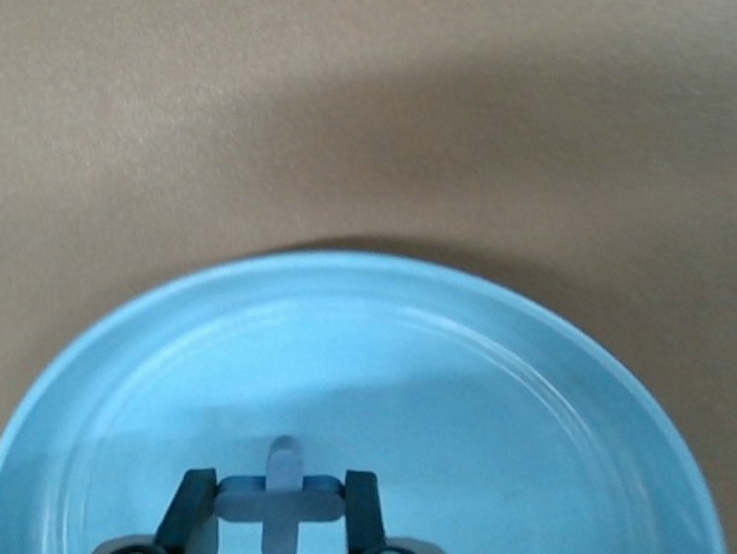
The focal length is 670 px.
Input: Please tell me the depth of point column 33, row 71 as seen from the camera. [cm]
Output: 17.1 centimetres
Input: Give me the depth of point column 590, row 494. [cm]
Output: 18.6 centimetres
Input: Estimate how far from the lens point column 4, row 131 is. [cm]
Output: 17.4 centimetres
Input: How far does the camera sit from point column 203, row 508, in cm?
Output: 14.1 centimetres
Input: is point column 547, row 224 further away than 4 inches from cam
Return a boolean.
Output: true
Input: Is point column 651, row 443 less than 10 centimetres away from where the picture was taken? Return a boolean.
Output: false
